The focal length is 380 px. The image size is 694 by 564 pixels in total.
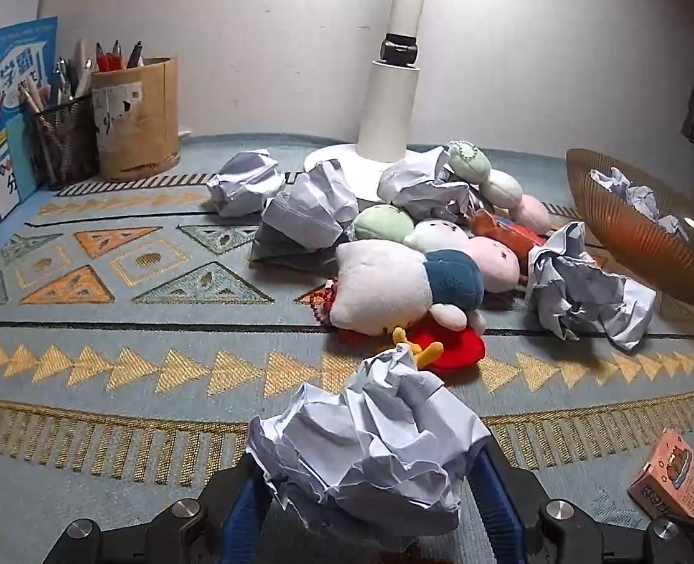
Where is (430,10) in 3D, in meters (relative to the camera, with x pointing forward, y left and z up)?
(0.337, -0.084, 0.303)

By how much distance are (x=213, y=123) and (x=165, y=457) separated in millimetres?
387

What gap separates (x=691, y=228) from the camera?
333 mm

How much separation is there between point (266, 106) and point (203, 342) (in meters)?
0.318

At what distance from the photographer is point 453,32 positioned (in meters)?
0.353

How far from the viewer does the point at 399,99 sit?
1.089 feet

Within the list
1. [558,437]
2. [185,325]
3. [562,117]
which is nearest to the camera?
[558,437]

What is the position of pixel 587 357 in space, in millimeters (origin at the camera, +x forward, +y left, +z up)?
(201, -150, -43)

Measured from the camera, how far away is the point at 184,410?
150 millimetres

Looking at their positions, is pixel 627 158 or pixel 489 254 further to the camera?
pixel 627 158

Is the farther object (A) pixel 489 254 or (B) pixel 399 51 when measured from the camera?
(B) pixel 399 51

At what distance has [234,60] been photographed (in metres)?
0.363

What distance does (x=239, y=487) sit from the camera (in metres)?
0.080

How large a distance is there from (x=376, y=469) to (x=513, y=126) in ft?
1.530

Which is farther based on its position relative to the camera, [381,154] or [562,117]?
[562,117]

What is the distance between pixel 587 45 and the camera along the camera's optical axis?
1.132ft

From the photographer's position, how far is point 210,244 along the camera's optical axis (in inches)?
10.04

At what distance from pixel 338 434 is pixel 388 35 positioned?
352mm

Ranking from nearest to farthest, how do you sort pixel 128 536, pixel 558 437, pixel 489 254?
pixel 128 536
pixel 558 437
pixel 489 254

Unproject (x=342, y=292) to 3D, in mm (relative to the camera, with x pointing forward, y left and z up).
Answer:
(186, 2, -5)

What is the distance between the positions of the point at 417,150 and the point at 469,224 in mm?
222

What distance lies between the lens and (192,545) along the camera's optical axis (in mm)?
61

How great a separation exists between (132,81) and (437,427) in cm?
37.6
